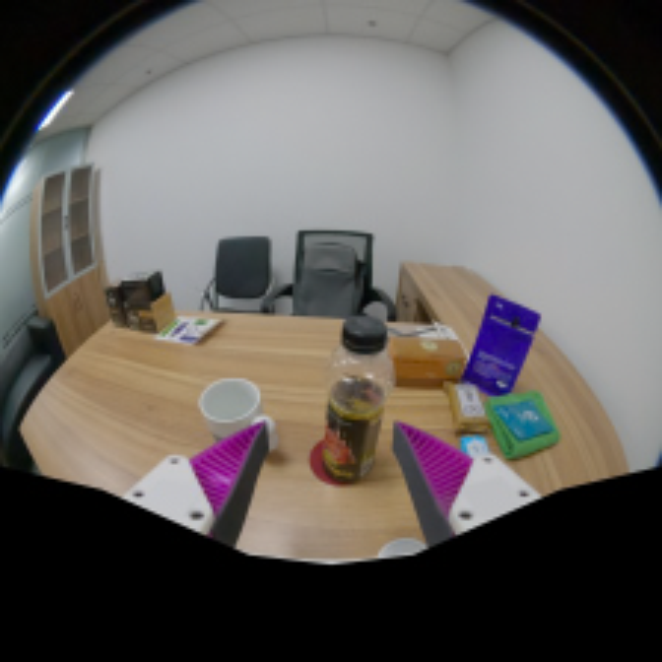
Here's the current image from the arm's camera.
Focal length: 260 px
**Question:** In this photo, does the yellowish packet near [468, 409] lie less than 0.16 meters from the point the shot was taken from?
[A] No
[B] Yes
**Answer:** A

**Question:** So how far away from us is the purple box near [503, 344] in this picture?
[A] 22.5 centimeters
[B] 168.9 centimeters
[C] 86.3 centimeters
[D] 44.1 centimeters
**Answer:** D

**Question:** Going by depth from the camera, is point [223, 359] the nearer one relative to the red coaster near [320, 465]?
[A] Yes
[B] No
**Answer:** B

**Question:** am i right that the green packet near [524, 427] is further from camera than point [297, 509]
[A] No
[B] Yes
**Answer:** B

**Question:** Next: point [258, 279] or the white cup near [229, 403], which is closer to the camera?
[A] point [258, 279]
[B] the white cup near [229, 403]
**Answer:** B

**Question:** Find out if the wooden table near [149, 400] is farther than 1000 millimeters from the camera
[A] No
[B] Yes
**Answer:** A

